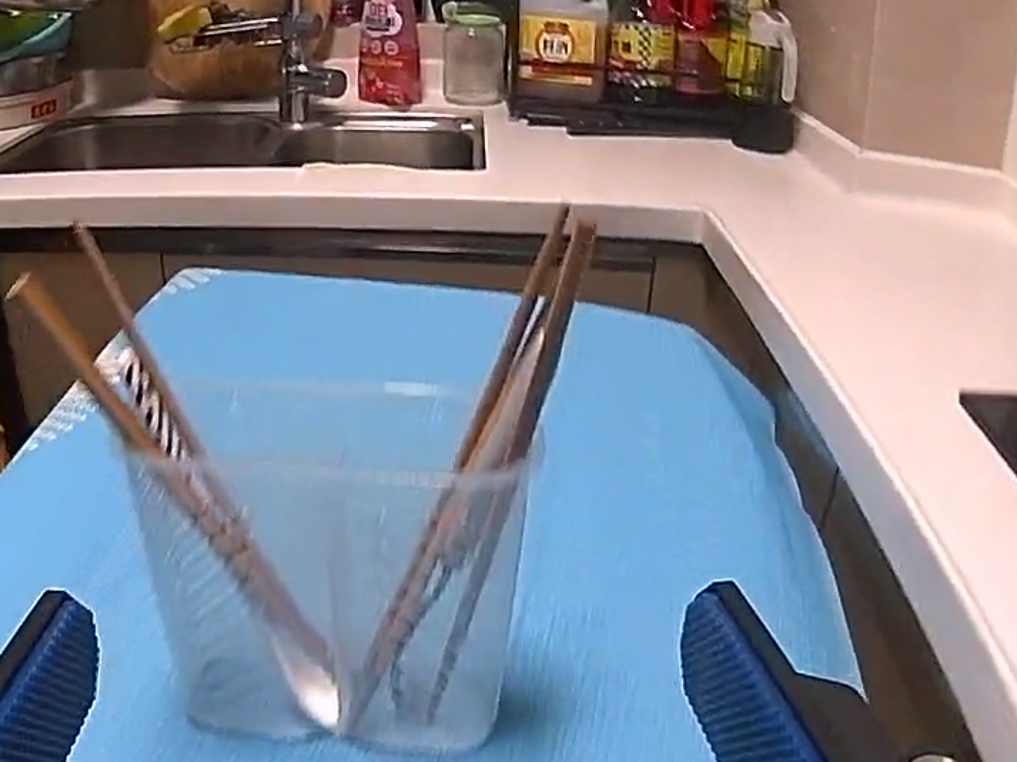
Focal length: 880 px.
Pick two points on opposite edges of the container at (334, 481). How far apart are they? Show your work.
True size ≈ 14.4 cm
Opposite edges: (143, 541), (516, 580)
Size in pixels = √((516 − 143)² + (580 − 541)²) = 375 px
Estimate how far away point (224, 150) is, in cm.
131.6
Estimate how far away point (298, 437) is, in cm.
34.4
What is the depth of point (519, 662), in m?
0.405
